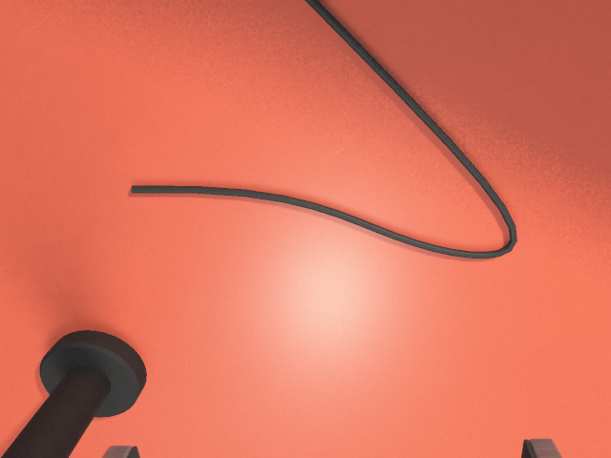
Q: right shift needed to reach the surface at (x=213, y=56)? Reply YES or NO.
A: NO
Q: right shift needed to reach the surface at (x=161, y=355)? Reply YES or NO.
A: NO
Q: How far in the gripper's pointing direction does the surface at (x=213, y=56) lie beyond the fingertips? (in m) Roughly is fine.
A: 0.26 meters
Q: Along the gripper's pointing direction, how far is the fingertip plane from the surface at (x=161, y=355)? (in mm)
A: 271 millimeters
